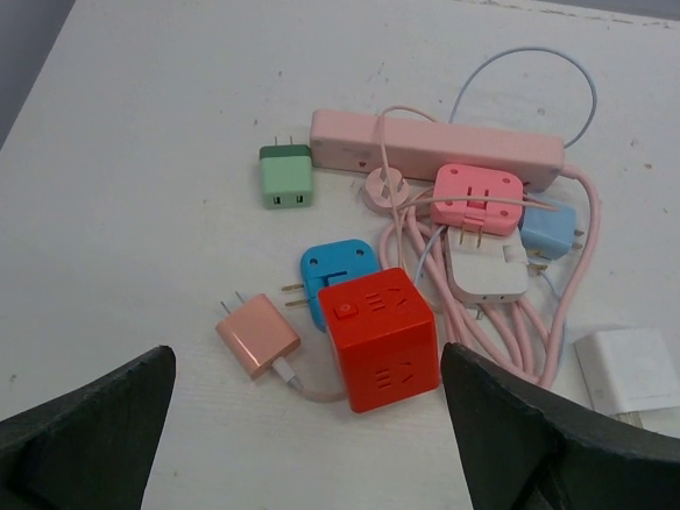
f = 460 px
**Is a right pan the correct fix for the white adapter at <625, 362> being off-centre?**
Yes

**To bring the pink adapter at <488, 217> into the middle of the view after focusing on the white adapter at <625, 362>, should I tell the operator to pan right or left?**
Left

